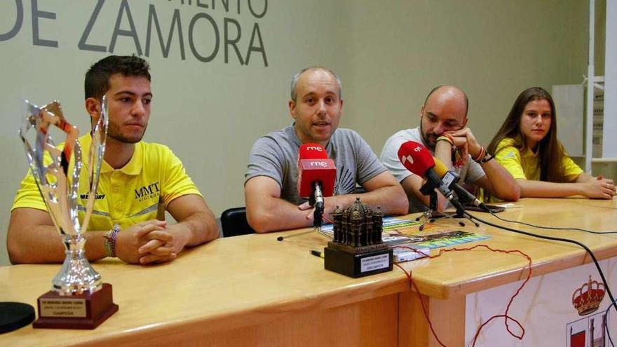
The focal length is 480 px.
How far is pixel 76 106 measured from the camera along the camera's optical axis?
235 centimetres

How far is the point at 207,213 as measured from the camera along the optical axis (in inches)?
63.4

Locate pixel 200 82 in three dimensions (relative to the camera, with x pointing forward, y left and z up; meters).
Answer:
(2.72, 0.62, 0.52)

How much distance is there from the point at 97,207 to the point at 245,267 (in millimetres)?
709

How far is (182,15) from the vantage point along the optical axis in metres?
2.61

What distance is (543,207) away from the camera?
83.0 inches

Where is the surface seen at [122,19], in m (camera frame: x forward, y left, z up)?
(2.42, 0.94, 0.78)

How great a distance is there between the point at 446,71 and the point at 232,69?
2.01m

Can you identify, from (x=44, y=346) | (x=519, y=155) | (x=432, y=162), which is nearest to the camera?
(x=44, y=346)

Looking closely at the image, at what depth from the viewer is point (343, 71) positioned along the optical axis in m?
3.46

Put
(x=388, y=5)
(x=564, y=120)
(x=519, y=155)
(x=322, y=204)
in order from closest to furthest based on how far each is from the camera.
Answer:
(x=322, y=204)
(x=519, y=155)
(x=388, y=5)
(x=564, y=120)

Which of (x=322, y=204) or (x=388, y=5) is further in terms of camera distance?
(x=388, y=5)

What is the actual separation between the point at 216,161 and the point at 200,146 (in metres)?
0.14

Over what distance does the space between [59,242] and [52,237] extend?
0.11 ft

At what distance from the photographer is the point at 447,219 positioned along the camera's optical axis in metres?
1.81

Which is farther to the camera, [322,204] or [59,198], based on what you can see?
[322,204]

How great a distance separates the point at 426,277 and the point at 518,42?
411cm

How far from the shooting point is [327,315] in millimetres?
1073

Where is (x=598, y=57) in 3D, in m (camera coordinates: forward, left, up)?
(4.55, -2.75, 1.10)

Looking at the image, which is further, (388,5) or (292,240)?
(388,5)

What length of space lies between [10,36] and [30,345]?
1853 millimetres

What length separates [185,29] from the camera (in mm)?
2629

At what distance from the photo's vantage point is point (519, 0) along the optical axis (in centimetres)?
445
